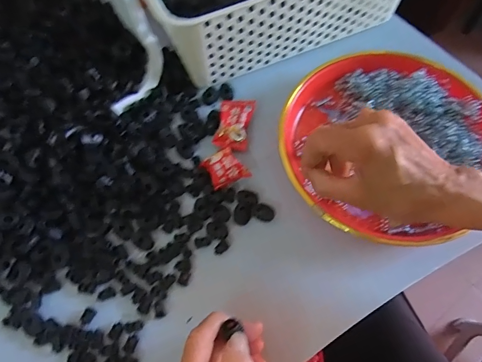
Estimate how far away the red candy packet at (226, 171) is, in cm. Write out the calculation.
Endpoints: (213, 188), (247, 168)
Real size ≈ 4.0 cm
Apparent size = √((247 - 213)² + (188 - 168)²) = 39 px
Focal length ≈ 360 px
Distance = focal length · real size / apparent size = 360 · 4.0 / 39 = 36.9 cm
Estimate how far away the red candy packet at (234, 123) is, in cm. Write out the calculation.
Endpoints: (245, 100), (234, 150)
Real size ≈ 5.6 cm
Apparent size = √((245 - 234)² + (150 - 100)²) = 51 px
Distance = focal length · real size / apparent size = 360 · 5.6 / 51 = 39.5 cm
